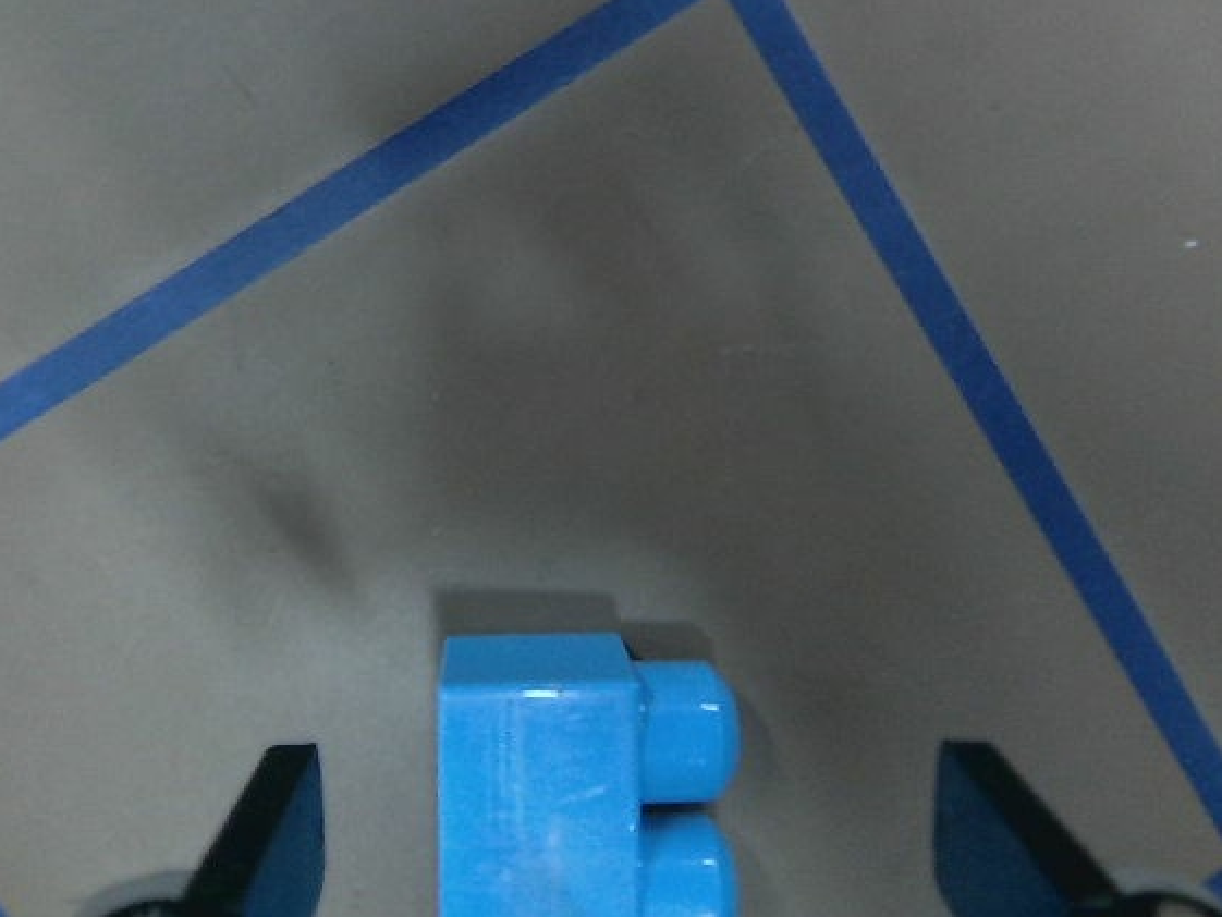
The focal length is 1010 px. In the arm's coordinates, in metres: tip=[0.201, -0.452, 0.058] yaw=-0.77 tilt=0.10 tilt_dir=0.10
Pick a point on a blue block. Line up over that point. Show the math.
Blue block: pixel (567, 735)
Going straight down, the gripper lands at: (617, 709)
Offset right in the image ≈ -0.009 m
Offset up in the image ≈ -0.005 m
Image right, in the arm's axes = (cos(yaw), sin(yaw)) = (cos(-0.77), sin(-0.77)) = (0.718, -0.696)
Image up, in the arm's axes = (-sin(yaw), cos(yaw)) = (0.696, 0.718)
Move = offset right · image right + offset up · image up = -0.009 · (0.718, -0.696) + (-0.005) · (0.696, 0.718) = (-0.010, 0.003) m
Goal = tip + move = (0.201, -0.452) + (-0.010, 0.003) = (0.191, -0.449) m
Distance to move = √((-0.010)² + 0.003²) = 0.010 m
Lined up before moving (within 0.02 m)? 0.010 < 0.02, so yes
